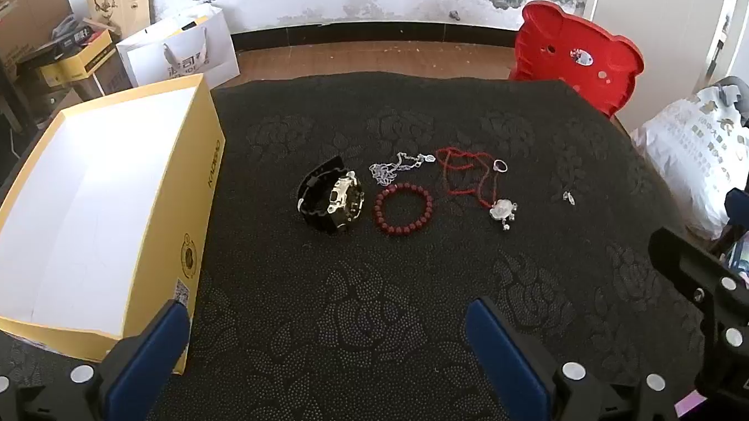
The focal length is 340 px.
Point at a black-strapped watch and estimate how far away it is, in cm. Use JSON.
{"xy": [330, 195], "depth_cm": 32.2}
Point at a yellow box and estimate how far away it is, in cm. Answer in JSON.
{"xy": [96, 235], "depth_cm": 35.6}
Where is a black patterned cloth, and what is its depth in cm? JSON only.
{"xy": [334, 385], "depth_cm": 24.9}
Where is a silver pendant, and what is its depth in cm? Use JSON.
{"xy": [504, 210], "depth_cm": 33.6}
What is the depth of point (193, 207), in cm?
31.5
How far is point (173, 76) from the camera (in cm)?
118.9
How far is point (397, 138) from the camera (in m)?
0.43
